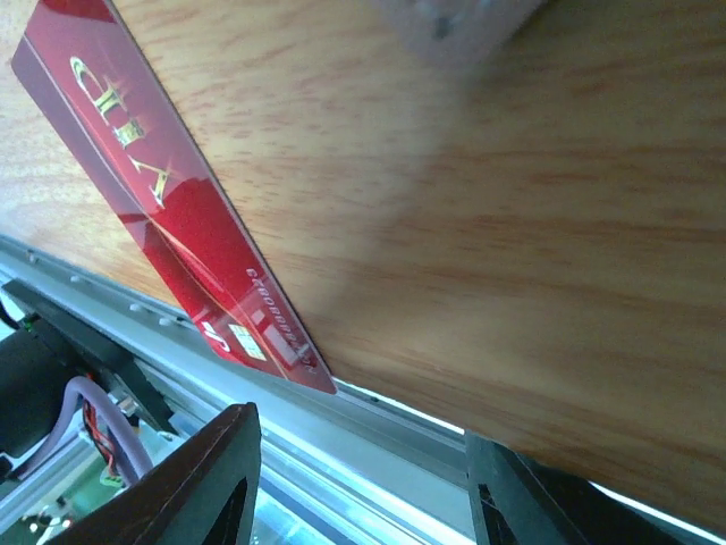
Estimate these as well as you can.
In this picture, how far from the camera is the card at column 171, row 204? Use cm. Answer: 8.9 cm.
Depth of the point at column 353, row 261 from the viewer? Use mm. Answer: 64 mm.
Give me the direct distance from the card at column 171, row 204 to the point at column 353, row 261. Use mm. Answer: 46 mm.
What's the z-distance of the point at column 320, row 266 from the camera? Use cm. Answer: 7.0 cm.
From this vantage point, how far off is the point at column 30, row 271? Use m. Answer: 0.326 m.
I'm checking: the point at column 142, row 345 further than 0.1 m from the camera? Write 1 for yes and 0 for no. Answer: 1
